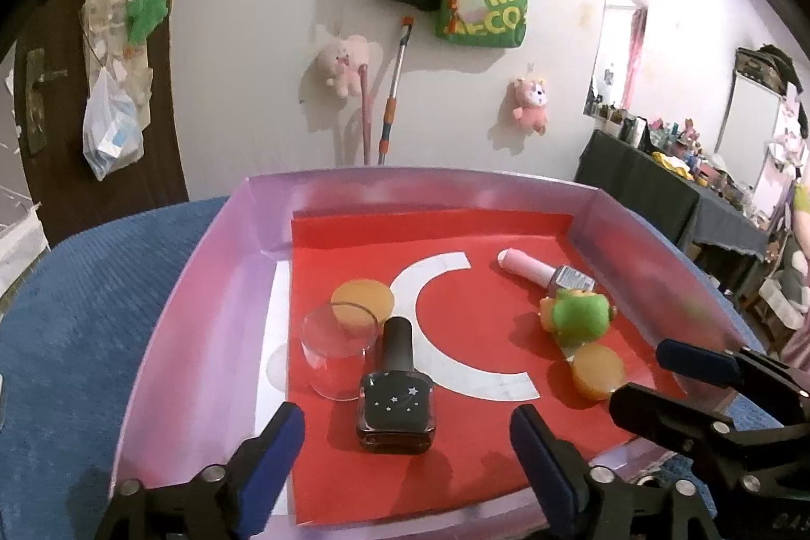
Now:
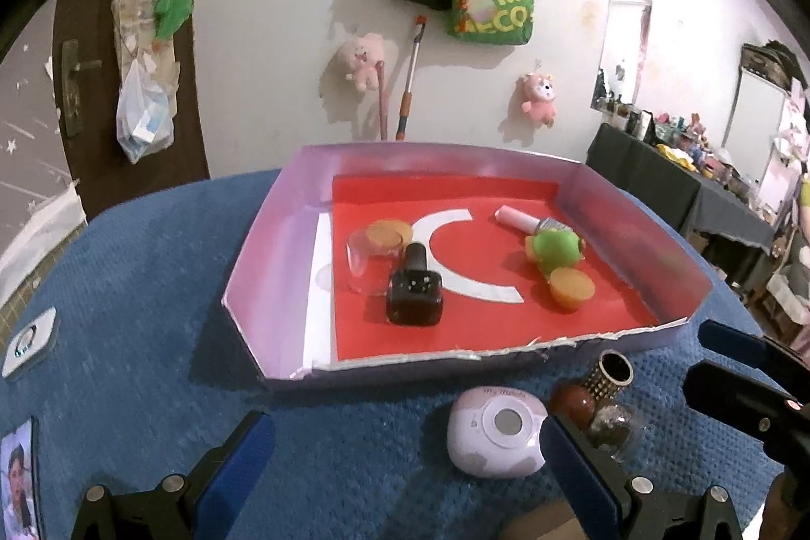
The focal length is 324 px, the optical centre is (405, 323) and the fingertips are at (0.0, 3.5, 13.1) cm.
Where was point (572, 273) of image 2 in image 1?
[599, 351]
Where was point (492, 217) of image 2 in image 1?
[494, 263]
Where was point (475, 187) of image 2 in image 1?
[472, 222]
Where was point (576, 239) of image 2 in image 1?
[605, 304]
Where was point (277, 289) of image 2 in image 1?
[218, 381]
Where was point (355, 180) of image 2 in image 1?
[321, 218]
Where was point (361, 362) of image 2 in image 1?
out of view
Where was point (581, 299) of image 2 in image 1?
[611, 391]
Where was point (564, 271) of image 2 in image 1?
[589, 348]
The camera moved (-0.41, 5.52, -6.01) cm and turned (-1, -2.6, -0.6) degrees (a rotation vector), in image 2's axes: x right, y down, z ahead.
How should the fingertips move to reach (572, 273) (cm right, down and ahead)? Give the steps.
Same point in image 1: (599, 351)
Lens distortion: too large to triangulate
Estimated depth ~ 22.6 cm
Right of the camera ~ 13.0 cm
Down from the camera ~ -3.9 cm
Offset = (right, down, depth) - fingertips = (13.0, -3.9, 22.6) - (0.0, 3.5, 13.1) = (13.0, -7.4, 9.5) cm
Is that point where the fingertips would close? no
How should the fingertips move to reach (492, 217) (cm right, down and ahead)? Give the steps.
Same point in image 1: (494, 263)
Lens distortion: too large to triangulate
Estimated depth ~ 31.1 cm
Right of the camera ~ 8.9 cm
Down from the camera ~ -10.9 cm
Offset = (right, down, depth) - fingertips = (8.9, -10.9, 31.1) - (0.0, 3.5, 13.1) = (8.9, -14.4, 18.0) cm
Is that point where the fingertips would close? no
